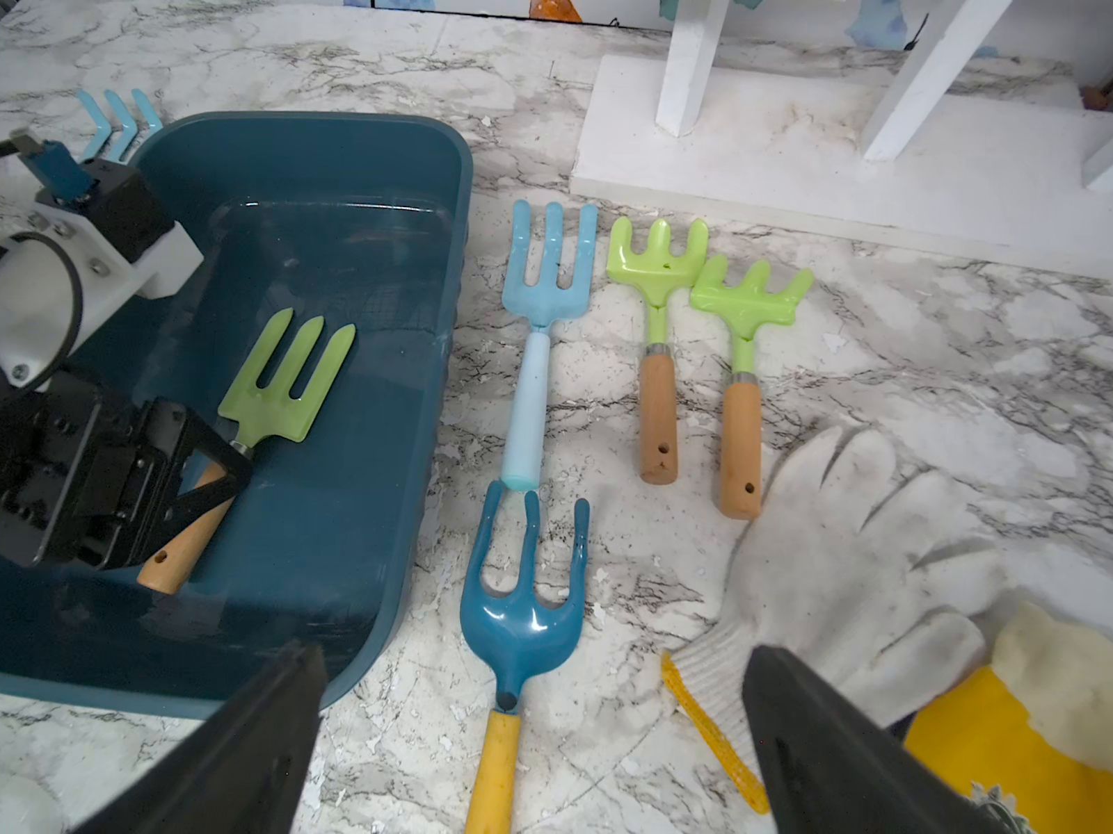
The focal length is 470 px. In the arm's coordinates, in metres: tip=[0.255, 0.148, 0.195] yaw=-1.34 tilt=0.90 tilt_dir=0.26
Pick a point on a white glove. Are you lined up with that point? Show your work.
White glove: pixel (863, 564)
Going straight down, the gripper lands at: (534, 660)
Gap right in the picture ≈ 0.188 m
Gap up in the picture ≈ 0.047 m
Picture right, in the arm's axes = (cos(yaw), sin(yaw)) = (cos(-1.34), sin(-1.34)) = (0.229, -0.973)
Picture up, in the arm's axes = (-sin(yaw), cos(yaw)) = (0.973, 0.229)
Move = gap right × picture right + gap up × picture up = 0.188 × (0.229, -0.973) + 0.047 × (0.973, 0.229) = (0.089, -0.172) m
Goal = tip + move = (0.255, 0.148) + (0.089, -0.172) = (0.344, -0.024) m
Distance to move = √(0.089² + (-0.172)²) = 0.194 m
Lined up (within 0.02 m)? 0.194 ≥ 0.02, so no
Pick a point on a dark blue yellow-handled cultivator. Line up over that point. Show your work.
Dark blue yellow-handled cultivator: pixel (519, 620)
Going straight down, the gripper lands at: (534, 660)
Gap right in the picture ≈ -0.008 m
Gap up in the picture ≈ 0.019 m
Picture right, in the arm's axes = (cos(yaw), sin(yaw)) = (cos(-1.34), sin(-1.34)) = (0.229, -0.973)
Picture up, in the arm's axes = (-sin(yaw), cos(yaw)) = (0.973, 0.229)
Move = gap right × picture right + gap up × picture up = -0.008 × (0.229, -0.973) + 0.019 × (0.973, 0.229) = (0.017, 0.012) m
Goal = tip + move = (0.255, 0.148) + (0.017, 0.012) = (0.272, 0.160) m
Distance to move = √(0.017² + 0.012²) = 0.021 m
Lined up to begin with (within 0.02 m)? 0.021 ≥ 0.02, so no
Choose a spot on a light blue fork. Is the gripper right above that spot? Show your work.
Light blue fork: pixel (547, 290)
Going straight down, the gripper lands at: (534, 660)
Gap right in the picture ≈ 0.011 m
Gap up in the picture ≈ 0.232 m
Picture right, in the arm's axes = (cos(yaw), sin(yaw)) = (cos(-1.34), sin(-1.34)) = (0.229, -0.973)
Picture up, in the arm's axes = (-sin(yaw), cos(yaw)) = (0.973, 0.229)
Move = gap right × picture right + gap up × picture up = 0.011 × (0.229, -0.973) + 0.232 × (0.973, 0.229) = (0.228, 0.042) m
Goal = tip + move = (0.255, 0.148) + (0.228, 0.042) = (0.483, 0.190) m
Distance to move = √(0.228² + 0.042²) = 0.232 m
Lined up (within 0.02 m)? 0.232 ≥ 0.02, so no
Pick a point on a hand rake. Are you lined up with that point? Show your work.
Hand rake: pixel (289, 377)
Going straight down, the gripper lands at: (534, 660)
Gap right in the picture ≈ -0.171 m
Gap up in the picture ≈ 0.167 m
Picture right, in the arm's axes = (cos(yaw), sin(yaw)) = (cos(-1.34), sin(-1.34)) = (0.229, -0.973)
Picture up, in the arm's axes = (-sin(yaw), cos(yaw)) = (0.973, 0.229)
Move = gap right × picture right + gap up × picture up = -0.171 × (0.229, -0.973) + 0.167 × (0.973, 0.229) = (0.123, 0.205) m
Goal = tip + move = (0.255, 0.148) + (0.123, 0.205) = (0.378, 0.353) m
Distance to move = √(0.123² + 0.205²) = 0.239 m
Lined up (within 0.02 m)? 0.239 ≥ 0.02, so no
